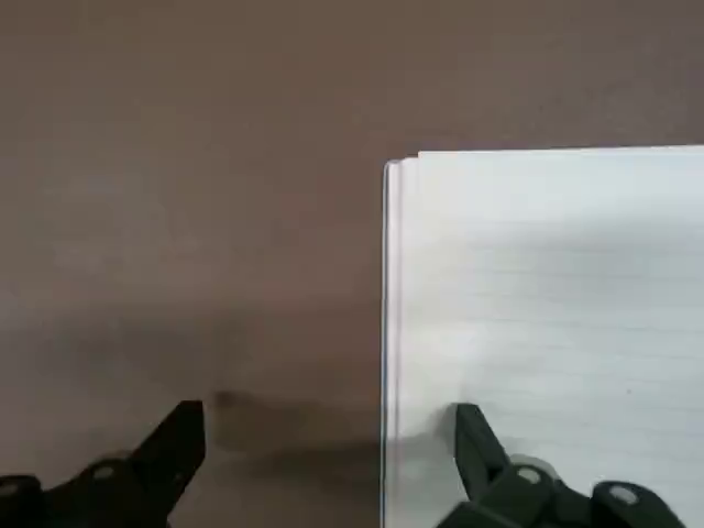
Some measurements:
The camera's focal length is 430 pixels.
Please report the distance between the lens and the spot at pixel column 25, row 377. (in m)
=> 0.164 m
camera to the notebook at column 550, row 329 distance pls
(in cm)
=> 13.9 cm
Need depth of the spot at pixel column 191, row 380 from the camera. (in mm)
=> 158 mm
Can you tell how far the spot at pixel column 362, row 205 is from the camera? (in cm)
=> 15.1 cm
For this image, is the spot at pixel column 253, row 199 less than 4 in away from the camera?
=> no
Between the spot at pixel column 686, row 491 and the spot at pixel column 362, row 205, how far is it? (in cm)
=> 14.1 cm
